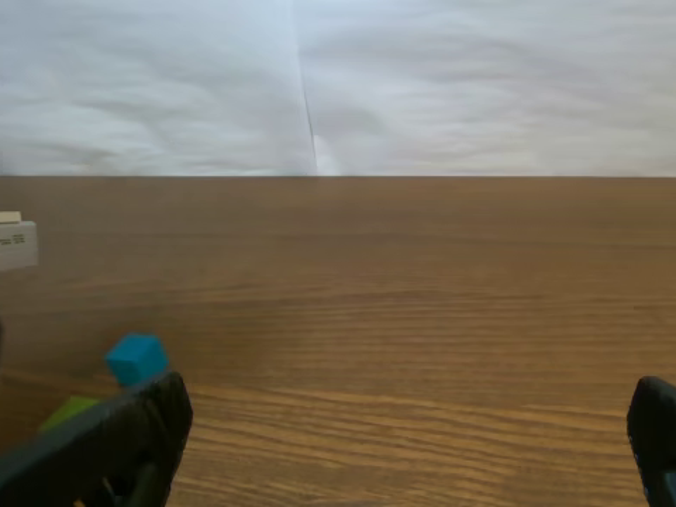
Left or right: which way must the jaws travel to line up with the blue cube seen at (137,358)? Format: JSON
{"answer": "left"}
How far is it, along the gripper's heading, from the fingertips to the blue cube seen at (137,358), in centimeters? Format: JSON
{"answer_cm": 18.1}
